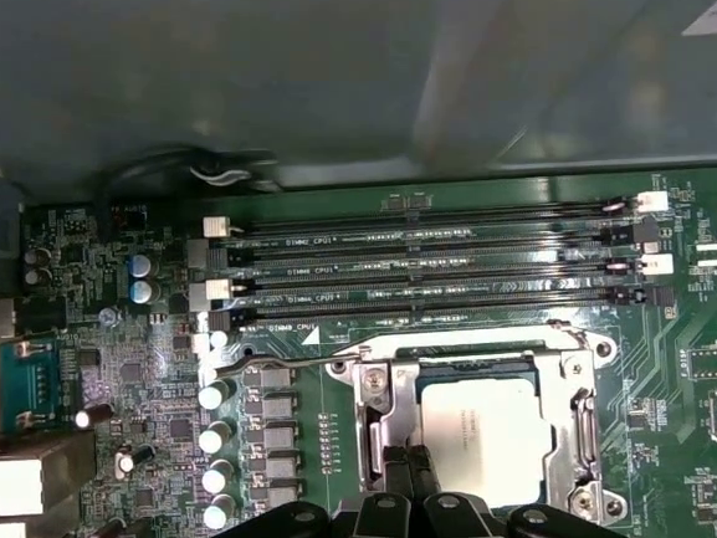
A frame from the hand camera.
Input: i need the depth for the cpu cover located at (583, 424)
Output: Depth: 166 mm.
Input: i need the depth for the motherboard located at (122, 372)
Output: Depth: 177 mm.
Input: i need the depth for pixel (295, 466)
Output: Depth: 169 mm.
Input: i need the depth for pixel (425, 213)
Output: Depth: 174 mm.
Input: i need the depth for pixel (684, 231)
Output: Depth: 173 mm.
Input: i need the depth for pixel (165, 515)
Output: Depth: 177 mm.
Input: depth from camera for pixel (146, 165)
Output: Looks like 135 mm.
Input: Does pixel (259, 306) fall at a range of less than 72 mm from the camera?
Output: No.
